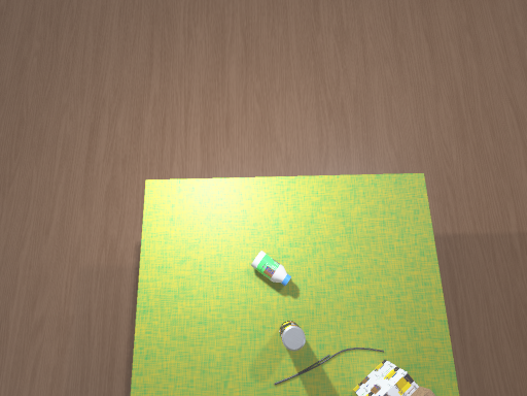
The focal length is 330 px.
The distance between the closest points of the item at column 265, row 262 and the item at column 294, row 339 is 8.8 centimeters.
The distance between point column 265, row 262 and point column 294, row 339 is 20.7 centimeters.
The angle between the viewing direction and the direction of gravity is 15°.
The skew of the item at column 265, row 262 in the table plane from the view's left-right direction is 36°.
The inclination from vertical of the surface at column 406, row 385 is 90°.
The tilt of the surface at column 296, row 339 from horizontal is 1°.
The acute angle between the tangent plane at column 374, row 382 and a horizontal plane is 90°.
